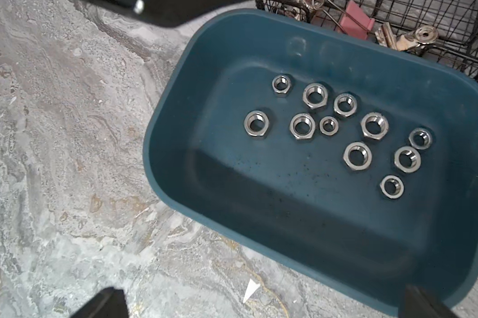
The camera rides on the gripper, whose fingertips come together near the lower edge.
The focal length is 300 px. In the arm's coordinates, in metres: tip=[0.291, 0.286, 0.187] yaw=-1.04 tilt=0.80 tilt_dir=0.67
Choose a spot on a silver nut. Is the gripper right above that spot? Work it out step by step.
Silver nut: pixel (374, 122)
Going straight down, the gripper lands at: (291, 272)
Gap right in the picture ≈ 0.076 m
Gap up in the picture ≈ 0.117 m
Picture right, in the arm's axes = (cos(yaw), sin(yaw)) = (cos(-1.04), sin(-1.04)) = (0.506, -0.862)
Picture up, in the arm's axes = (-sin(yaw), cos(yaw)) = (0.862, 0.506)
Move = gap right · picture right + gap up · picture up = 0.076 · (0.506, -0.862) + 0.117 · (0.862, 0.506) = (0.139, -0.006) m
New position = tip + move = (0.291, 0.286) + (0.139, -0.006) = (0.430, 0.280) m
Length of the move = √(0.139² + (-0.006)²) = 0.139 m
Lined up (within 0.02 m)? 0.139 ≥ 0.02, so no
